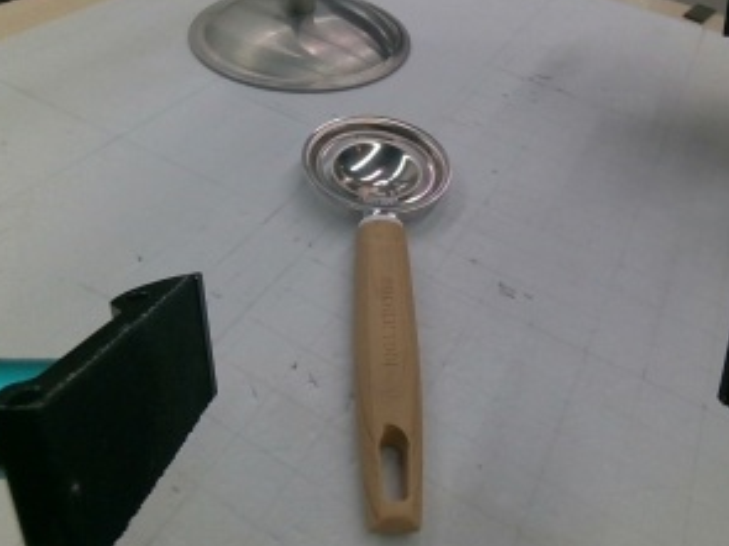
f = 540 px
closer to viewer point (685, 95) vs point (569, 147) ... point (569, 147)
depth offset point (450, 381) relative to point (470, 495) ... 2.8 centimetres
d(point (559, 154), point (470, 495)) ... 21.1 centimetres
direct distance point (342, 112)–point (685, 95) ... 25.2 centimetres
farthest of point (342, 112) and point (223, 174) ... point (342, 112)
